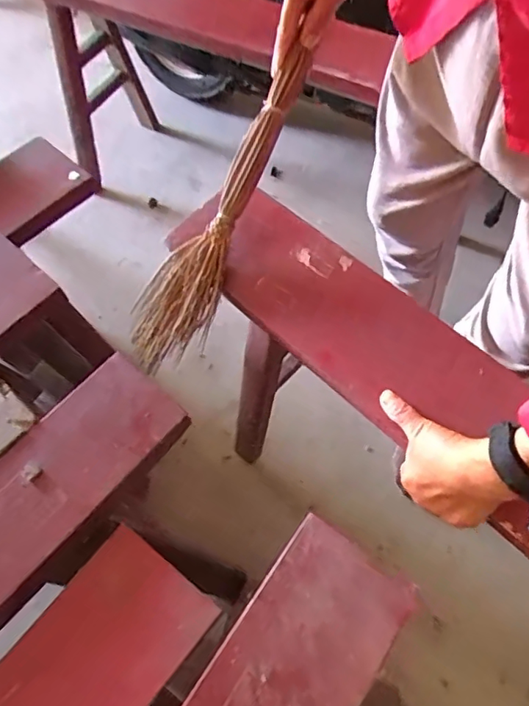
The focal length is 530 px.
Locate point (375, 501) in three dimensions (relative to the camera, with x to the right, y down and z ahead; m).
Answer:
(0.202, 0.271, 0.969)

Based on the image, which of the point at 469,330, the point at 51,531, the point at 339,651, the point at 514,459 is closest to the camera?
the point at 514,459

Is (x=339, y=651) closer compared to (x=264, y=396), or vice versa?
(x=339, y=651)

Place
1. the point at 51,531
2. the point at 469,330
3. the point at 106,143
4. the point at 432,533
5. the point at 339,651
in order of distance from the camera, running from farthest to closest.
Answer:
the point at 106,143 > the point at 432,533 > the point at 469,330 > the point at 51,531 > the point at 339,651

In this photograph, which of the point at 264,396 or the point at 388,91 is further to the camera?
the point at 264,396

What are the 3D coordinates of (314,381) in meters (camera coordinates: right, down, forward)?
(0.100, 0.056, 1.047)

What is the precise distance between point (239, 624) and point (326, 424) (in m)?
0.59

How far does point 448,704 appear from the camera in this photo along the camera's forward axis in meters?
0.82

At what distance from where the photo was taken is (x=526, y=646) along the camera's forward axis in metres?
0.84

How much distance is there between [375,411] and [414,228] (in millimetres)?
336

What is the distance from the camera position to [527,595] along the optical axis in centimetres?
87.1

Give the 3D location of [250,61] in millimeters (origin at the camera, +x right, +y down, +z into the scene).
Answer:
(-32, -692, 1258)

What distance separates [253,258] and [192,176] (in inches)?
34.62

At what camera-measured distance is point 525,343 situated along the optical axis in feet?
2.02

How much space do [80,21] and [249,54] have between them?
379 millimetres

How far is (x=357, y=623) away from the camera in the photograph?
0.45 m

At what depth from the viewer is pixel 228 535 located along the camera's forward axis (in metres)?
0.94

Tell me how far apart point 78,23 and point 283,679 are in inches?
47.36

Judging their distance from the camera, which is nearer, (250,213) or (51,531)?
(51,531)

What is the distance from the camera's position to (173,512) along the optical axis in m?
0.91

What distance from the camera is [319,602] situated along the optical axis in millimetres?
463

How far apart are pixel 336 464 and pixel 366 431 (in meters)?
0.09

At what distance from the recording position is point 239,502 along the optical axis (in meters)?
0.98
